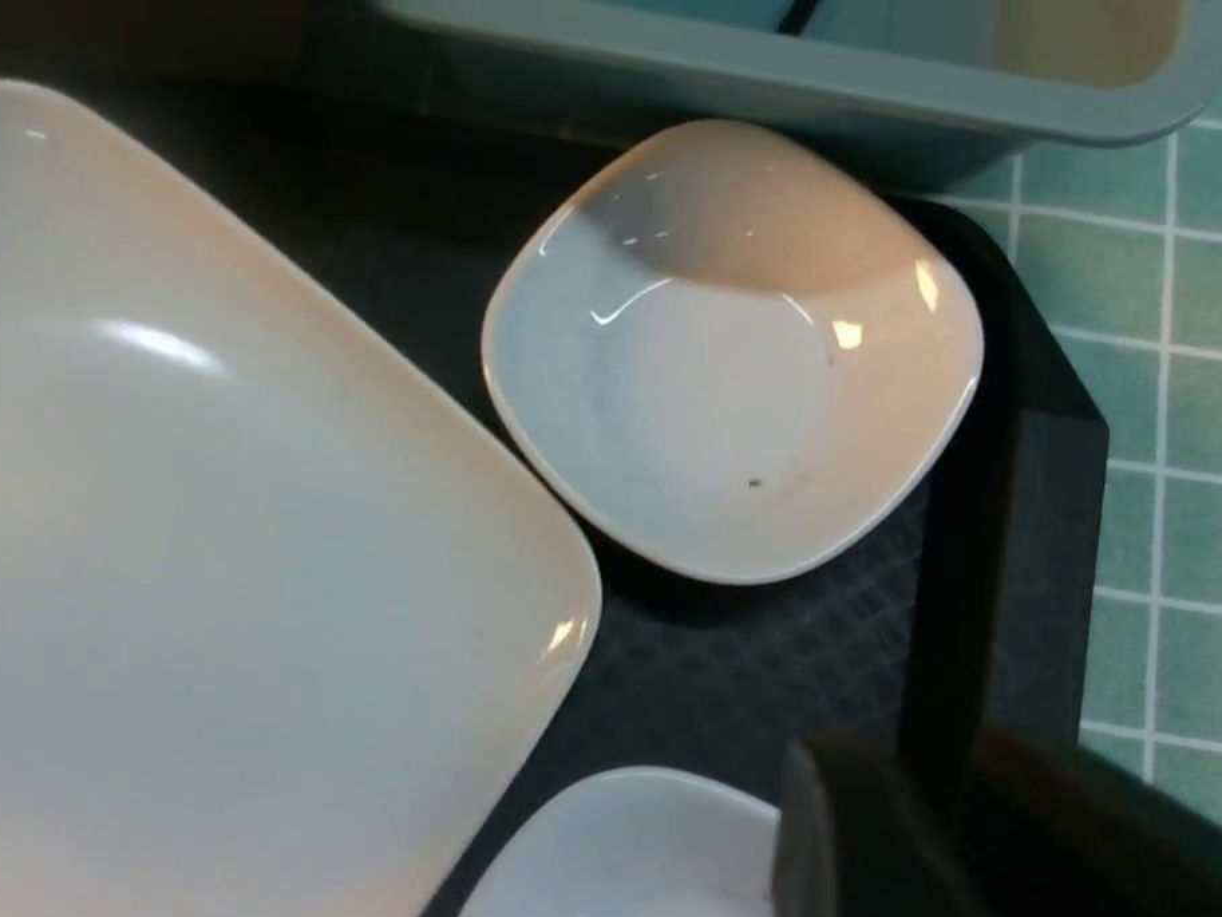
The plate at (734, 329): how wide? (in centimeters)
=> 12.5 centimeters
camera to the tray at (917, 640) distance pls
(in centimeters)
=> 34.6 centimeters
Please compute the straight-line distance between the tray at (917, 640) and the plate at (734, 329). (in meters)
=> 0.105 meters
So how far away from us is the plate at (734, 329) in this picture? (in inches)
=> 14.5 inches
